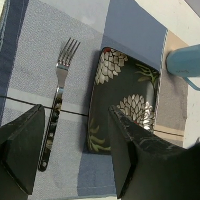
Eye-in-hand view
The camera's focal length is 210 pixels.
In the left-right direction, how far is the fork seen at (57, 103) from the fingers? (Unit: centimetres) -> 3.8 centimetres left.
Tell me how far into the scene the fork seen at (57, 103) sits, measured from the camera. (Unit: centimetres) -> Close to 33.2 centimetres.
